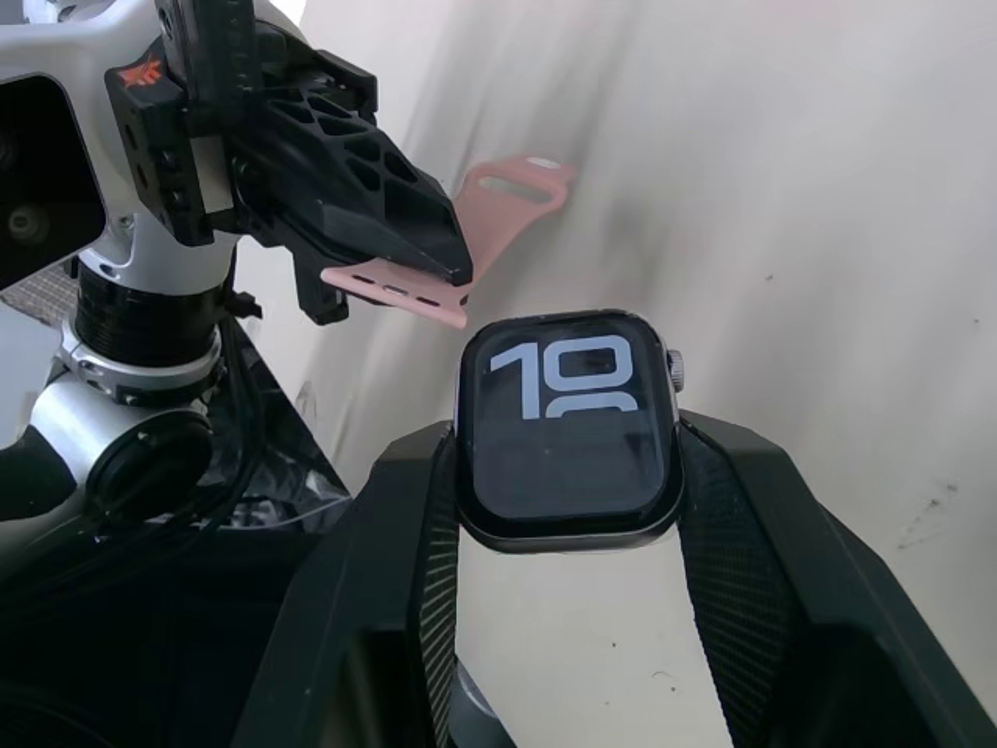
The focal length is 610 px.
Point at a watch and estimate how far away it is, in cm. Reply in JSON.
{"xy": [570, 429], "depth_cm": 9.0}
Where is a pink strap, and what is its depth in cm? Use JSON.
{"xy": [486, 229], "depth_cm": 14.2}
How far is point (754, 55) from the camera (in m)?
0.176
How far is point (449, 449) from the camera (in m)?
0.091
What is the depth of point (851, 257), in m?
0.142
